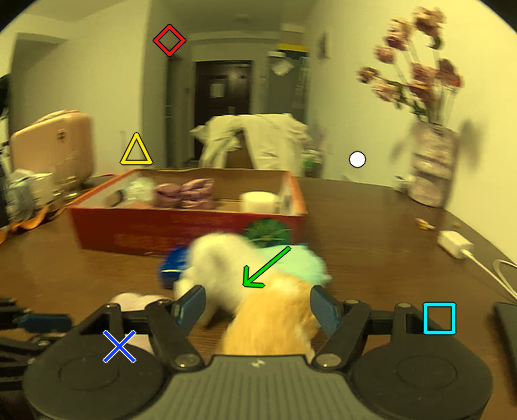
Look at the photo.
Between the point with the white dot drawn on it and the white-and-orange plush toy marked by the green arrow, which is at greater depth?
Looks like the point with the white dot drawn on it.
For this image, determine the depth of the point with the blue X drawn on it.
Somewhere near 5.4 centimeters.
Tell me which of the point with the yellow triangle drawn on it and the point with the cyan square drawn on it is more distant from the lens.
The point with the yellow triangle drawn on it is the farther one.
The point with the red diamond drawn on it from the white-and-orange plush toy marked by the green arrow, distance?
Looks like 390.2 centimeters.
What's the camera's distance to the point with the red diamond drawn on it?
I'd estimate 247.0 centimeters.
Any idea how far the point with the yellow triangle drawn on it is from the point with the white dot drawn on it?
Roughly 242.2 centimeters in a straight line.
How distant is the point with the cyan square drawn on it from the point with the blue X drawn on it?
My estimate is 29.0 centimeters.
